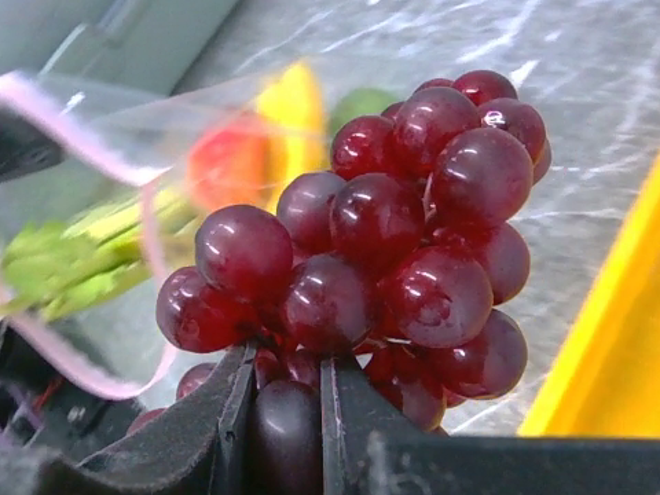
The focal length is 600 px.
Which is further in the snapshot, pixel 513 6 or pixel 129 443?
pixel 513 6

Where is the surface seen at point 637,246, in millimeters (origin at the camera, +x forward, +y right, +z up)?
(336, 172, 0)

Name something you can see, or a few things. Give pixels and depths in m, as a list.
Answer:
- dark grapes [382, 259]: 0.123 m

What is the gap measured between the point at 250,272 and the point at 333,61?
48.9 cm

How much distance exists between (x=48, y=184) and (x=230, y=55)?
0.37 m

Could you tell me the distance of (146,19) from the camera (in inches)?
22.95

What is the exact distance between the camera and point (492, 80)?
163 mm

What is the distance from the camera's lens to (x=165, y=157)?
28.0cm

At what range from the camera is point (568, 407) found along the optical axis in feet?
1.12

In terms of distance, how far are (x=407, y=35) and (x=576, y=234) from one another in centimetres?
24.5

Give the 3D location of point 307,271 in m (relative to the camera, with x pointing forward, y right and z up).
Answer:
(0.121, -0.005, -0.005)

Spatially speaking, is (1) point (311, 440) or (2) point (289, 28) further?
(2) point (289, 28)

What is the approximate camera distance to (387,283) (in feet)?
0.40

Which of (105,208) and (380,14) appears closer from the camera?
(105,208)

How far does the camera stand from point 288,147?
1.335 feet

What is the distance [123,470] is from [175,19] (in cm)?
63.7

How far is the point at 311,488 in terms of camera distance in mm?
99

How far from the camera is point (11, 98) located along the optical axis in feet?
0.84
